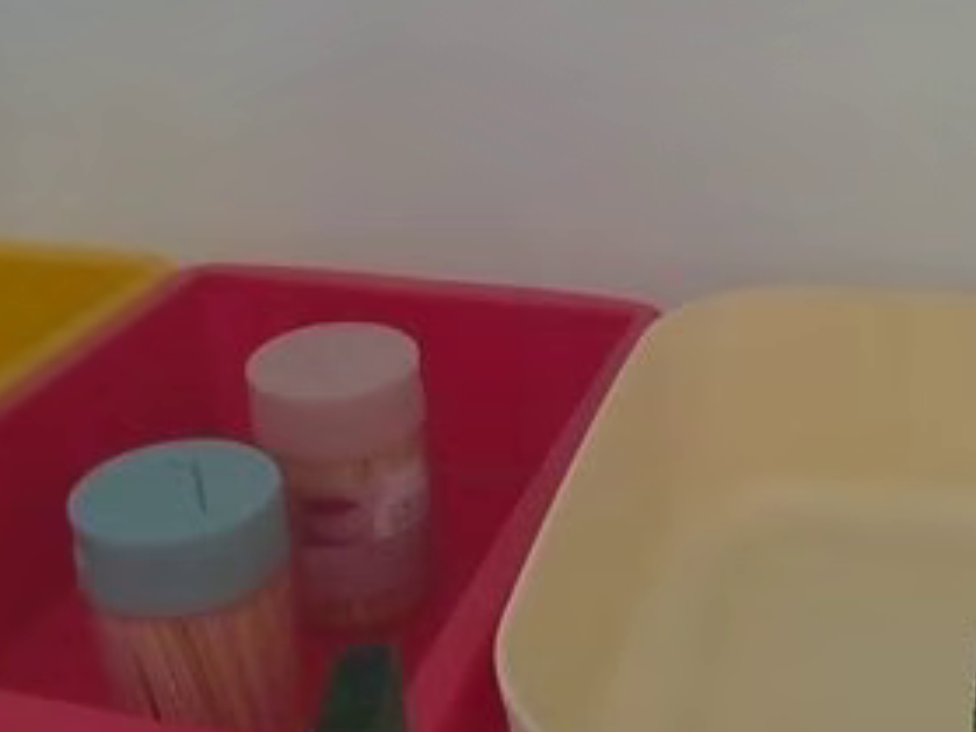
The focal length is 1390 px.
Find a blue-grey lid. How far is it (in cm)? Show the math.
Location: (180, 523)
Opposite edges: (74, 540), (283, 517)
Apparent size = √((283 − 74)² + (540 − 517)²) = 210 px
Real size ≈ 4.7 cm
Distance = focal length × real size / apparent size = 1390 × 4.7 / 210 = 31.1 cm
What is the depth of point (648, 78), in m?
0.51
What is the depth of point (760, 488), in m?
0.49
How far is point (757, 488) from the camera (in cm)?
48.8
